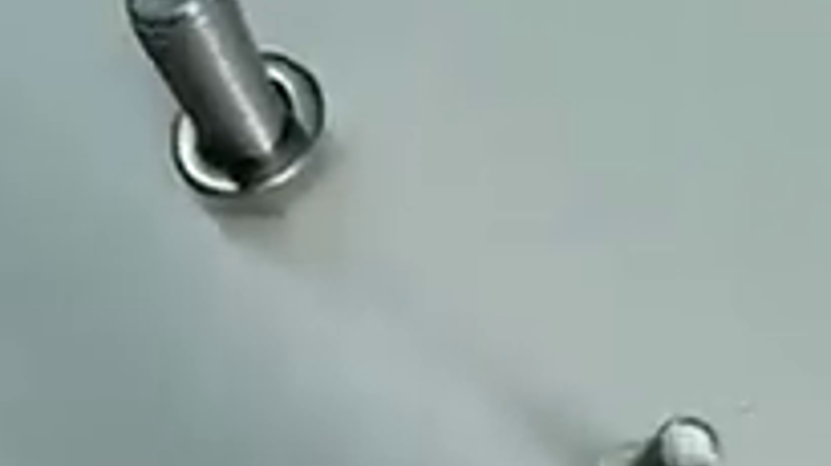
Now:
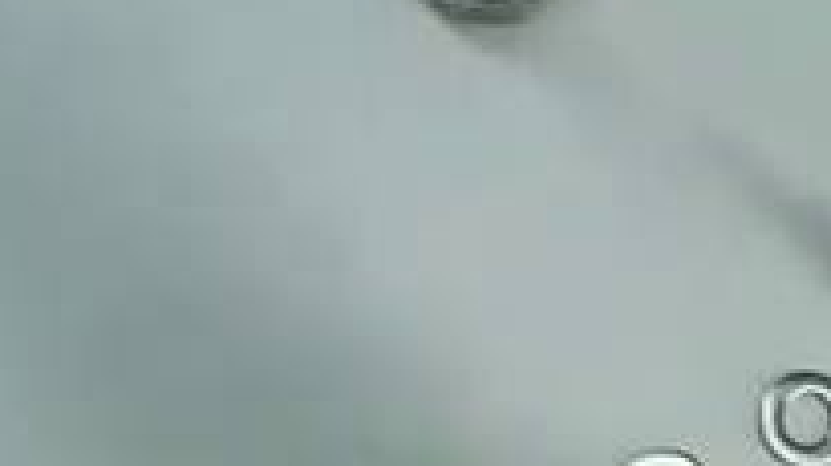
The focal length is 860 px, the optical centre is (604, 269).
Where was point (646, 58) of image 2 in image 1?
[396, 251]
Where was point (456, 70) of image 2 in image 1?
[209, 274]
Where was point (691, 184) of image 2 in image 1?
[431, 385]
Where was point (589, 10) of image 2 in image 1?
[346, 199]
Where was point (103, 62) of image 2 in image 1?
out of view
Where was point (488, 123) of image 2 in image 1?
[241, 321]
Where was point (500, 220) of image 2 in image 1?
[248, 421]
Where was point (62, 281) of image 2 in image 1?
out of view
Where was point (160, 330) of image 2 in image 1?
out of view
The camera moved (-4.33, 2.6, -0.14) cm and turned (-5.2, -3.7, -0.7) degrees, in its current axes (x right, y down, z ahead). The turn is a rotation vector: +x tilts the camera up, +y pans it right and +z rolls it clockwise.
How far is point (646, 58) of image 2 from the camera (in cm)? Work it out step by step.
In image 1: (396, 251)
Lens distortion: small
Without the rotation = (396, 251) rotated by (5.2, 3.7, 0.7) degrees = (454, 171)
Disparity in x = 454 − 646 = -192 px
Pixels from centre = 454 − 604 = -150 px
Depth = (focal length × move right − pixels from centre × move ahead) ÷ disparity = (860 × (-4.33) − (-150) × (-0.14)) ÷ (-192) = (-3723.8 − 21) ÷ (-192) = -3744.8 ÷ (-192) = 19.5 cm
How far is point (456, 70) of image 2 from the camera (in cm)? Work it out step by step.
In image 1: (209, 274)
Lens distortion: too large to triangulate
Depth by eye ≈ 18.7 cm
